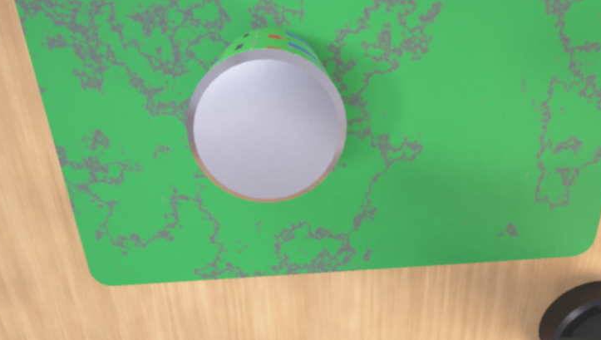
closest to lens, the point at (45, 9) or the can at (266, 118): The can at (266, 118)
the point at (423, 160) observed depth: 0.330 m
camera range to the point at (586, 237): 0.364 m
